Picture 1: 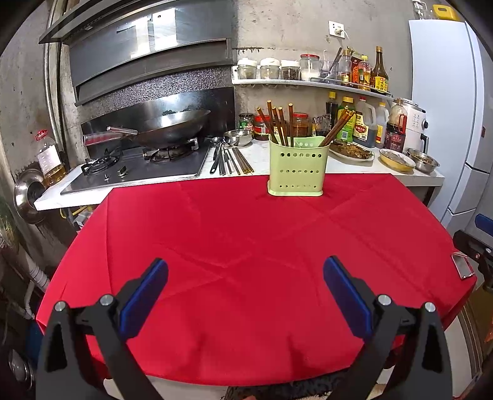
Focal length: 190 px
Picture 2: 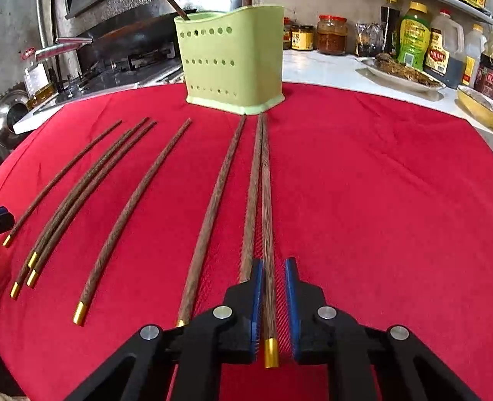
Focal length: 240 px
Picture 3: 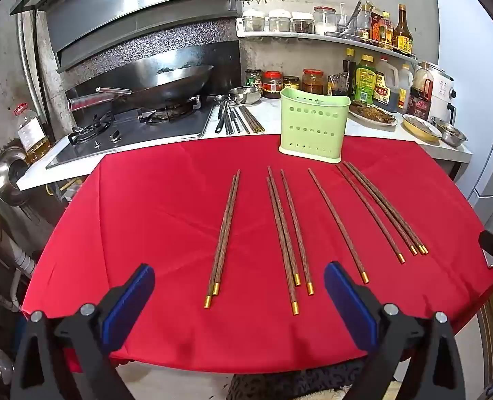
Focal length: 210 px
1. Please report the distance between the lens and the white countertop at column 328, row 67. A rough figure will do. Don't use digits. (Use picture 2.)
forty-seven centimetres
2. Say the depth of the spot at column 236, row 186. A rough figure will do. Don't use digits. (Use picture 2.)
nineteen centimetres
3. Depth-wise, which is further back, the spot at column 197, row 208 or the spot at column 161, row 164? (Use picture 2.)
the spot at column 161, row 164
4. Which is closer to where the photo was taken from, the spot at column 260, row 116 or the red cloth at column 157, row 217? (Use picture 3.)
the red cloth at column 157, row 217
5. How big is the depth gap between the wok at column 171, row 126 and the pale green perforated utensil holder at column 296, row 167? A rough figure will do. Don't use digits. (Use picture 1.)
thirteen centimetres
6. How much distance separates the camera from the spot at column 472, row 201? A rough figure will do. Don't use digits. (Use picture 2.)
fifteen centimetres
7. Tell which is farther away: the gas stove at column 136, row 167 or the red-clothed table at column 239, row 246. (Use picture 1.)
the gas stove
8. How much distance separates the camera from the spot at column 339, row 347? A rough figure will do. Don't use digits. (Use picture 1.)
seventeen centimetres
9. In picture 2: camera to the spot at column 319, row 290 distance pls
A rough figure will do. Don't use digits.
nine centimetres
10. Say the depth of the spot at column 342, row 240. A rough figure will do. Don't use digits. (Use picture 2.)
fourteen centimetres
